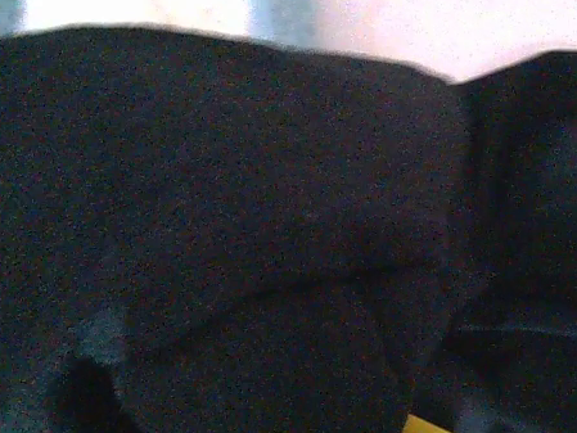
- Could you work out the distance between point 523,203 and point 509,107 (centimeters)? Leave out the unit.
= 5.0
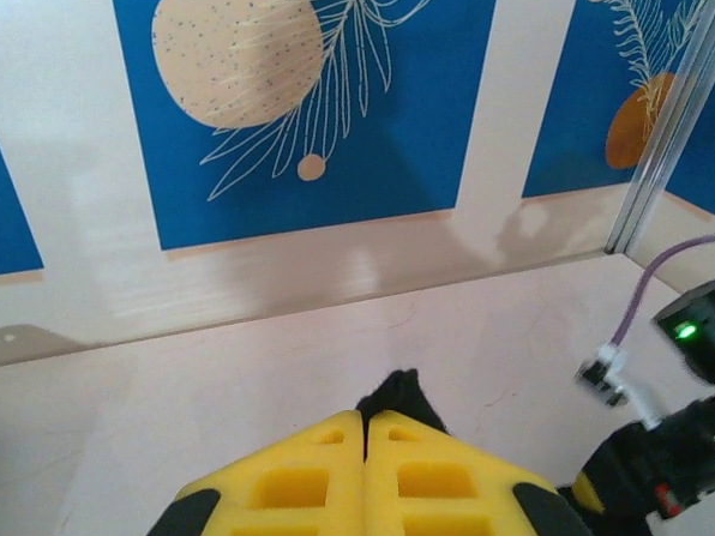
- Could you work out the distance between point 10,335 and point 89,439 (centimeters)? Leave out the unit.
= 17.2
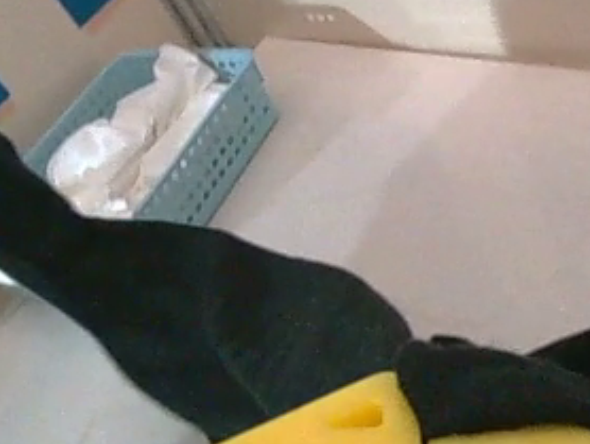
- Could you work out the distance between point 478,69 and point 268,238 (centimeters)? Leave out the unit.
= 26.6
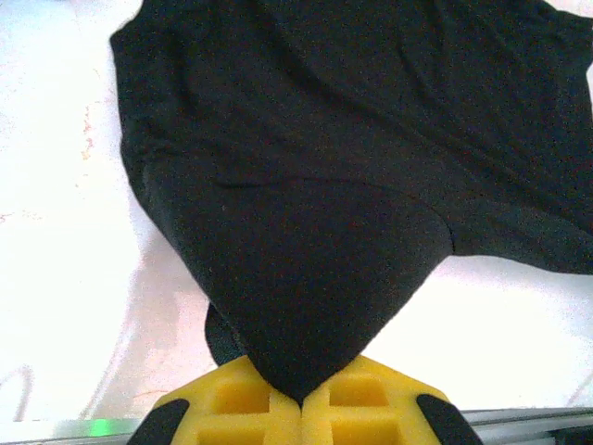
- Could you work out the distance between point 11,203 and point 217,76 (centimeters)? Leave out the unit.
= 19.1
